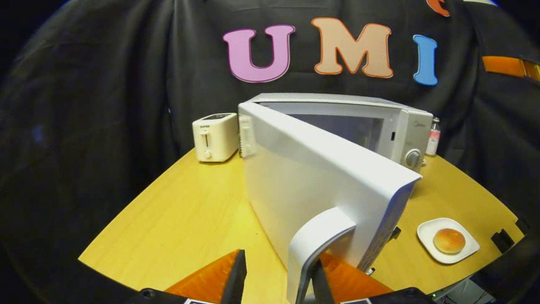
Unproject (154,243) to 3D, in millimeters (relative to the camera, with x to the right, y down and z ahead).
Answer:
(-216, 184, 284)

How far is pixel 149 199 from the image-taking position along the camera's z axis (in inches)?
16.87

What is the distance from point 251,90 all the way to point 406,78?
0.68m

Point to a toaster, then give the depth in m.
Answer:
(216,137), 0.618 m

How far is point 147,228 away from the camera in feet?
1.05

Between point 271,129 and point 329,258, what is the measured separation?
0.15 m

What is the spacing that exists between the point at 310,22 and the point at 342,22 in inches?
5.28

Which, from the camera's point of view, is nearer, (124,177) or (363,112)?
(363,112)

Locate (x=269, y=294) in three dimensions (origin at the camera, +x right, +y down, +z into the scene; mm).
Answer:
(-3, 214, 200)

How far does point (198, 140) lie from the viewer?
622 mm

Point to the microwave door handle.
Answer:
(316, 250)

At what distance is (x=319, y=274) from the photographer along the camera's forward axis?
3.90 inches

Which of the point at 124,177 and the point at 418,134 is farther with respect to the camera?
the point at 124,177

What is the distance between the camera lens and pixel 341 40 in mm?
649

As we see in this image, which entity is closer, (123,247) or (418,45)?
(123,247)

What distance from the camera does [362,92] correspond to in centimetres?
72.3

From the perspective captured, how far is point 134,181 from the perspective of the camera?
60.4cm

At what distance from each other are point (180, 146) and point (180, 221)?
0.61m

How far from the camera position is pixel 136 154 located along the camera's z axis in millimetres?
644
